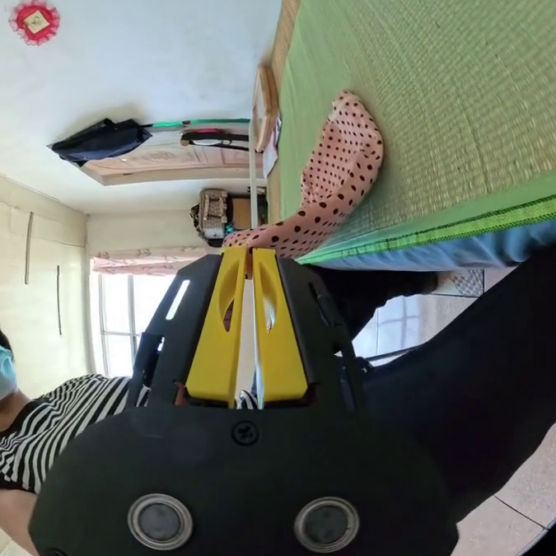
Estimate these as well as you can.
Q1. For point <245, 98> and point <95, 287>, whose distance to the camera is larger?
A: point <95, 287> B: point <245, 98>
A1. A: point <95, 287>

Q2. Estimate the distance between the camera and point <190, 138>.
A: 2.73 m B: 1.39 m C: 1.95 m D: 3.83 m
A2. B: 1.39 m

Q3. What's the depth to point <65, 166>?
A: 0.96 m B: 2.35 m C: 1.50 m D: 3.68 m
A3. C: 1.50 m

Q4. So how far away from us is point <123, 345> in this picture?
A: 3.22 m B: 1.97 m
A4. A: 3.22 m

Q5. What is the distance between the camera and point <235, 105>?
A: 1.85 m B: 0.79 m C: 0.51 m D: 1.21 m
A5. D: 1.21 m

